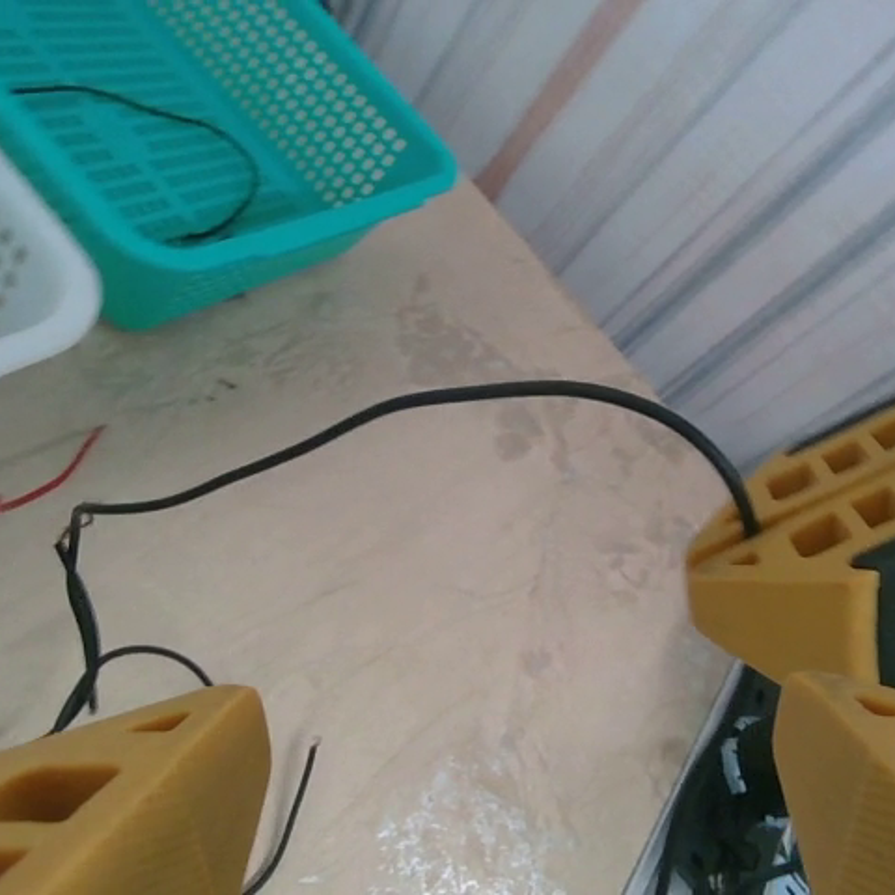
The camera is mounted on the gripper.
How far are the tips of the gripper jaws from the white basket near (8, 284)? No need to be exact. Tell me briefly. Answer: About 32cm straight-line.
